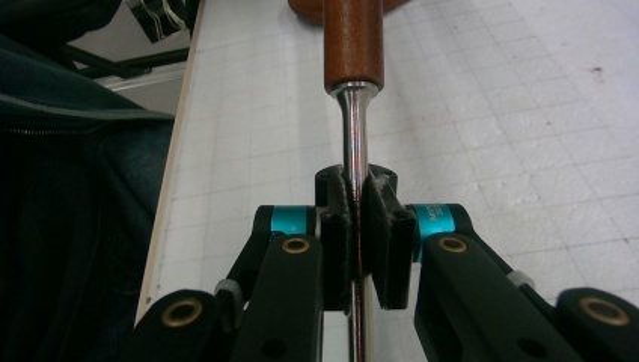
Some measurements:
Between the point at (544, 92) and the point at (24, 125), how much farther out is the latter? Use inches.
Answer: 3.2 inches
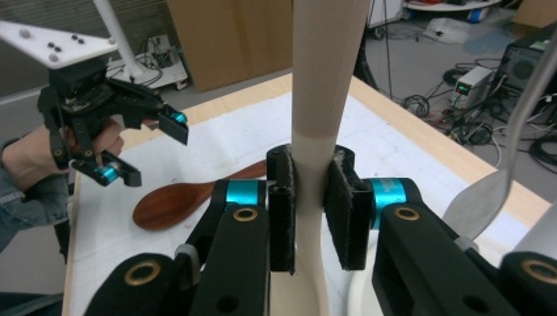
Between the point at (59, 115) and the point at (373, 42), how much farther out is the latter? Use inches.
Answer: 78.3 inches
